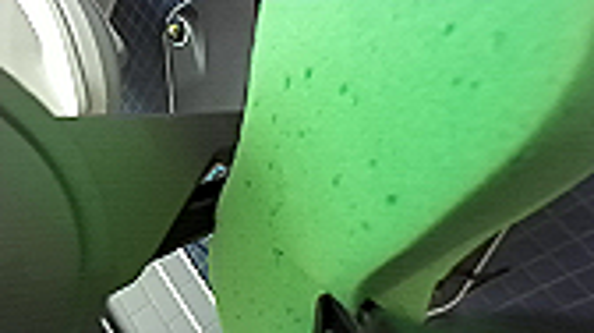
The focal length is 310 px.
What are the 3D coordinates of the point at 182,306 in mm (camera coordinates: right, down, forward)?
(-367, 473, 1061)

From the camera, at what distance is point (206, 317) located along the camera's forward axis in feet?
3.458

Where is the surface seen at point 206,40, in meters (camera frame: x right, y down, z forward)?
(-0.155, -0.244, 0.586)

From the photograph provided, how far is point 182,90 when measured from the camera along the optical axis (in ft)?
2.081

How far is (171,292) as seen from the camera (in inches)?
42.71

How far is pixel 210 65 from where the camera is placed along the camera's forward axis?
58.6 cm

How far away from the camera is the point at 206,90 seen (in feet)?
1.949

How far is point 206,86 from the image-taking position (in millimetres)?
594

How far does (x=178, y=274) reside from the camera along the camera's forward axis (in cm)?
112.6

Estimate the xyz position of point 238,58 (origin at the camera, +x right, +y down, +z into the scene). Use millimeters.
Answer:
(-88, -195, 545)

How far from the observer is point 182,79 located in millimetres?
629

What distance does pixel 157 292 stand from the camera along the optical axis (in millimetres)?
1063
